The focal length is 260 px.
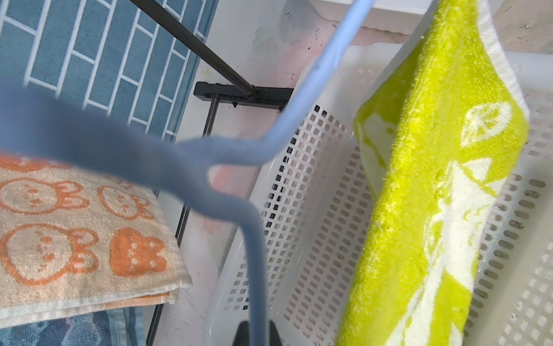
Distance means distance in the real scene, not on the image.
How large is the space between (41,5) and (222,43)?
0.924 ft

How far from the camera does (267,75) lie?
0.441m

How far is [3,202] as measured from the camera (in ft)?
0.688

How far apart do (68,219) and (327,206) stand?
274 millimetres

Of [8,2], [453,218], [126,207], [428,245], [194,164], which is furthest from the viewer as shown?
[8,2]

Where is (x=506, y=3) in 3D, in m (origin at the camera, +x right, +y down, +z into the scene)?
(0.233, -0.162, 0.289)

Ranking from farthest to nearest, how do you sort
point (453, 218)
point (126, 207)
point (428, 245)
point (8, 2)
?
point (8, 2) > point (126, 207) > point (453, 218) > point (428, 245)

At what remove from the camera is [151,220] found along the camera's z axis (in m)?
0.296

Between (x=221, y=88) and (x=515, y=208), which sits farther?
(x=221, y=88)

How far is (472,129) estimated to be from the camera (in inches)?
6.90

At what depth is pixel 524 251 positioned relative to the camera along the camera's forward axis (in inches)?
9.65

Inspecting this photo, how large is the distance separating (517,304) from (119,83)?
596mm

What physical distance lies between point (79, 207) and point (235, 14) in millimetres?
430

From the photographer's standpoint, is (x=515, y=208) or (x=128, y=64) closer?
(x=515, y=208)

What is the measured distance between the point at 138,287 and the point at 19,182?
0.151m

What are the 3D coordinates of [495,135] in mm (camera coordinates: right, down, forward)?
(143, -23, 184)

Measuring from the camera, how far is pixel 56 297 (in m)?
0.185

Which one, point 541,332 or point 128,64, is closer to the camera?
point 541,332

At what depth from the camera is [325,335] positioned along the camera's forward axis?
315 mm

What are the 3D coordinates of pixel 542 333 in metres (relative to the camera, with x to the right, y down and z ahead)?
(0.216, 0.122, 0.229)

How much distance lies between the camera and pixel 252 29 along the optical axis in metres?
0.480

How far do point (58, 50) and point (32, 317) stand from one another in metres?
0.376

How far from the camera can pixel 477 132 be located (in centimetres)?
17.8
